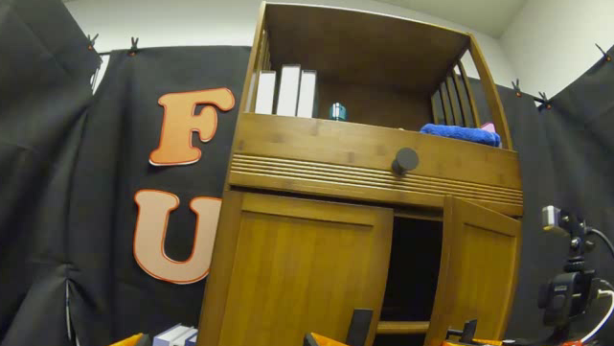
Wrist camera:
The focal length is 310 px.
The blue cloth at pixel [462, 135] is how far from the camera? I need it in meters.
0.561 meters, roughly.
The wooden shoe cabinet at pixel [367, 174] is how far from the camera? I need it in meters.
Its depth is about 0.494 meters.
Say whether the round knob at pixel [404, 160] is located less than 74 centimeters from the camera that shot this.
yes
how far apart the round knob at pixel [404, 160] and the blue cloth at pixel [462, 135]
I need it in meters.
Best guess: 0.194 meters.
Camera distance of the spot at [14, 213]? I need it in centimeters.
About 53.2 centimeters from the camera.
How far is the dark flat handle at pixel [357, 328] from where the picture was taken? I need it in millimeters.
Looks like 414 millimeters.
